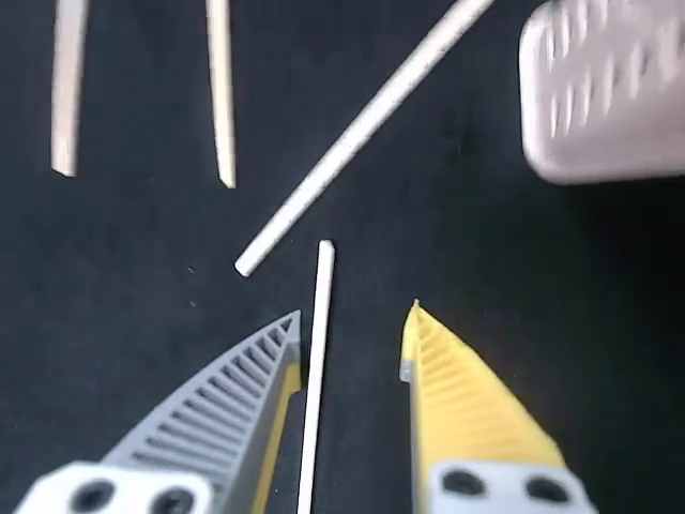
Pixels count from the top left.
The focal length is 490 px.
The camera sees the spot at pixel (420, 92) at a depth of 21.7 cm.
Along the camera's viewing axis, the basket at (604, 96) is 14.2 cm out.
Seen from the camera, the spot at pixel (180, 121) lies at a depth of 23.0 cm.
The z-distance from the camera to the loose chopstick at (353, 139) is 22.1 cm.
